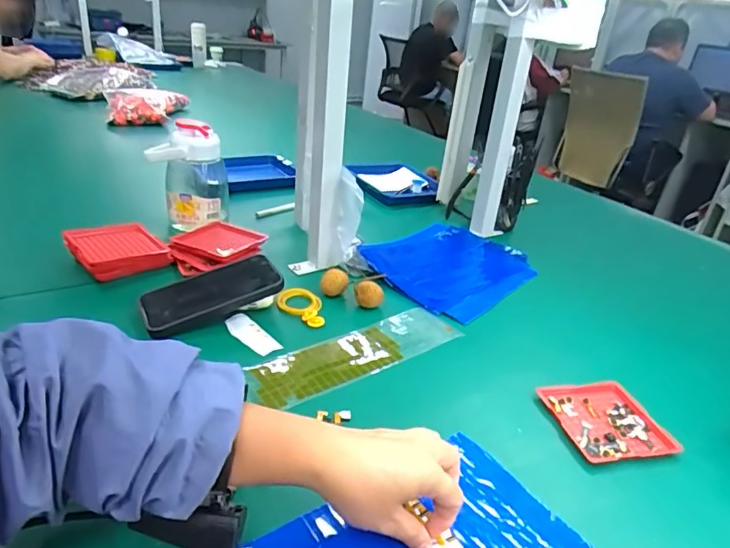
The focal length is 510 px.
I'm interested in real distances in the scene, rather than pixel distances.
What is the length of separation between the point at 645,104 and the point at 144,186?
7.413ft

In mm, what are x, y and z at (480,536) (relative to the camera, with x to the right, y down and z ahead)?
(86, 194, 375)

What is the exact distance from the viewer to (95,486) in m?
0.275

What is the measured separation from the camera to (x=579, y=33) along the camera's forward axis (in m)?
0.749

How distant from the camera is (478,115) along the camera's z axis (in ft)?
2.980

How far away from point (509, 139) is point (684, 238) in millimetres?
421

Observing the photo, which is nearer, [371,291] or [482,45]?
[371,291]

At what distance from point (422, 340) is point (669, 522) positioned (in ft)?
0.946

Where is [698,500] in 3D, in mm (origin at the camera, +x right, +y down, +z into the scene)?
(284, 192, 431)

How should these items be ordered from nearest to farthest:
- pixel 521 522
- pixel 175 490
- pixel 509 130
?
pixel 175 490, pixel 521 522, pixel 509 130

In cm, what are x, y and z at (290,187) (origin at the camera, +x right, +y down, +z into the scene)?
(-14.3, -16.7, 98.1)

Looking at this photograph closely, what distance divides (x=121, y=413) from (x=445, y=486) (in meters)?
0.209

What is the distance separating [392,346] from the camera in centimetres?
59.0

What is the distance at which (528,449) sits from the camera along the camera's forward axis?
1.511 feet

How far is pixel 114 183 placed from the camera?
1.438m

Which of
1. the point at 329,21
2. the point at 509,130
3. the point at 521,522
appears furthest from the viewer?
the point at 509,130

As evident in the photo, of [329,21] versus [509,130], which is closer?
[329,21]

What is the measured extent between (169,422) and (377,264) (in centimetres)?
46.2

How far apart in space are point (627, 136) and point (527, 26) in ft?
6.915

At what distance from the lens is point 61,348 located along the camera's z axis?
294 millimetres

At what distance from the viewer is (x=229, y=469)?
0.310 metres

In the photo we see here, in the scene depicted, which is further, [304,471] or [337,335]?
[337,335]

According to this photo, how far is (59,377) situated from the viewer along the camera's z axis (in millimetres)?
278
